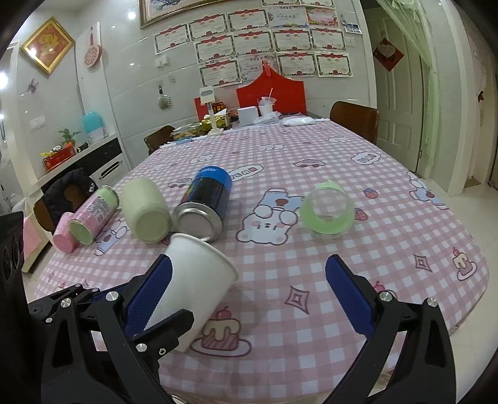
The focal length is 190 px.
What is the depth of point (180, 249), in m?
0.142
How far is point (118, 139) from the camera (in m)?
1.301
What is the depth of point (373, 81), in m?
1.025
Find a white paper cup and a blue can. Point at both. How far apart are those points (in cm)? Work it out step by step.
White paper cup: at (204, 274), depth ≈ 13.6 cm
Blue can: at (199, 215), depth ≈ 21.5 cm
Gap in the image plane ≈ 4.6 cm
Depth gap = 21.5 - 13.6 = 7.9 cm
Straight-line distance = √(gap in the image plane² + depth gap²) = √(4.6² + 7.9²) = 9.1 cm
